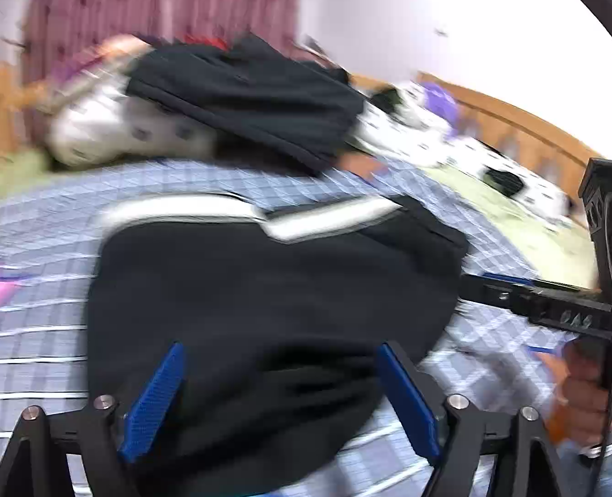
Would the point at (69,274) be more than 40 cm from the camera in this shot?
nope
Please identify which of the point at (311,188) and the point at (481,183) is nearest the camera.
the point at (311,188)
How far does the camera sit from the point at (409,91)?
117.3 cm
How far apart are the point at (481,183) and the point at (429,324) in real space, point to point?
91.9 cm
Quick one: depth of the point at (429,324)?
24.2 cm
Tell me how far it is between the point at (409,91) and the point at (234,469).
149.4 cm
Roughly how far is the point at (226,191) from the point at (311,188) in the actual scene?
15.1 cm
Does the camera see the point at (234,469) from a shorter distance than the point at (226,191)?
yep
